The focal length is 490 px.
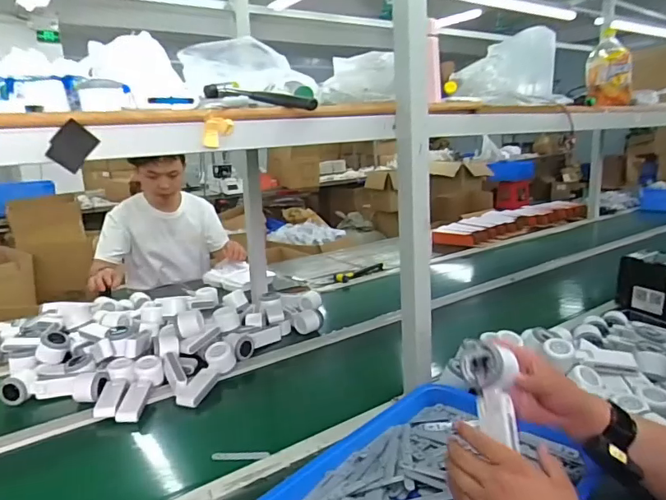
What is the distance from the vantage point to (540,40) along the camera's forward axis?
1.230 meters

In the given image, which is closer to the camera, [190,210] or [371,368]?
[371,368]

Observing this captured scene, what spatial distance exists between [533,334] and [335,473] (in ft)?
1.820

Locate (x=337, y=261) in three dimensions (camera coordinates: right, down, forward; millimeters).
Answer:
(19, 47, 2090)

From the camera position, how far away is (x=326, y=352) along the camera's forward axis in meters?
1.780

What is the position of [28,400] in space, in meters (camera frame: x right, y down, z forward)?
(-0.628, 0.311, 1.019)

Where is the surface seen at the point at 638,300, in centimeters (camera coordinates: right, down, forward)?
(85.6, 14.2, 138.5)

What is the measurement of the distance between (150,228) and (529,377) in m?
1.657

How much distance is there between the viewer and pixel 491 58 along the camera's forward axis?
3.839 ft

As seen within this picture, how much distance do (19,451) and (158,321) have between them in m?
0.411

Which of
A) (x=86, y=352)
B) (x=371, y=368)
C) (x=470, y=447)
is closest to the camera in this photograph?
(x=470, y=447)

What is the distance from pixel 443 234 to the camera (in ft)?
7.313

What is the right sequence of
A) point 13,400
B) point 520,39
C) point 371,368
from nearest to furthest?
point 13,400, point 520,39, point 371,368

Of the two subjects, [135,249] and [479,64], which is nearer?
[479,64]

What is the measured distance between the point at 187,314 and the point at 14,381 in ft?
1.203

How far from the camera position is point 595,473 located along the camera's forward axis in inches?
27.11

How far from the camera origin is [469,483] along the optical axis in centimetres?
55.5

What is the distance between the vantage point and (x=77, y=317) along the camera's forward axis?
1.220m

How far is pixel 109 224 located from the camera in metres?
1.938

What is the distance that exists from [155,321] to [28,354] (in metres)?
0.285

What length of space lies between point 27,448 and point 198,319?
40.0cm

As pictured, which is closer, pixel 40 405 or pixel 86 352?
pixel 40 405

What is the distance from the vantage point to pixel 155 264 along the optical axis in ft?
6.440
